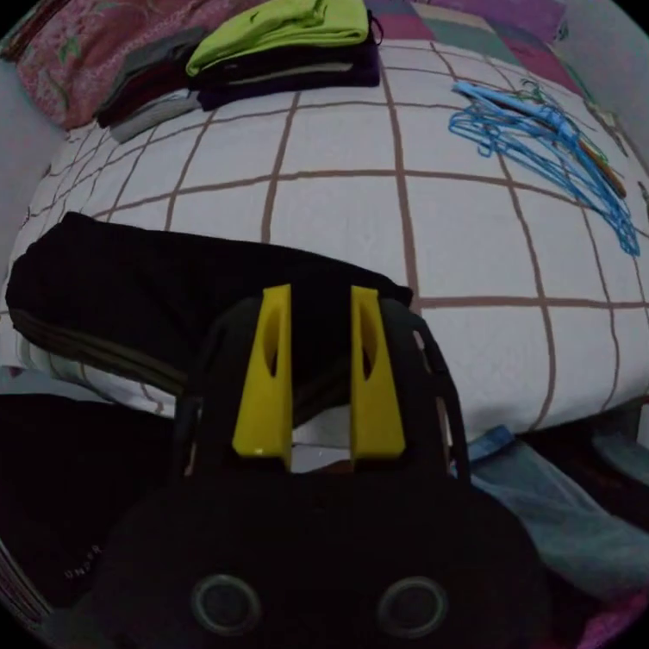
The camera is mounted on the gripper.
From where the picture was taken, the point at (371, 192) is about 30.4 cm away.
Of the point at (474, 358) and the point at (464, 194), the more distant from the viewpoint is the point at (464, 194).
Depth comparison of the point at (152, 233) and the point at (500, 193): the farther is the point at (152, 233).
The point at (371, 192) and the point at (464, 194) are 14.2 cm apart.
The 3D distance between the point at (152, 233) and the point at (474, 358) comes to 51.2 cm.
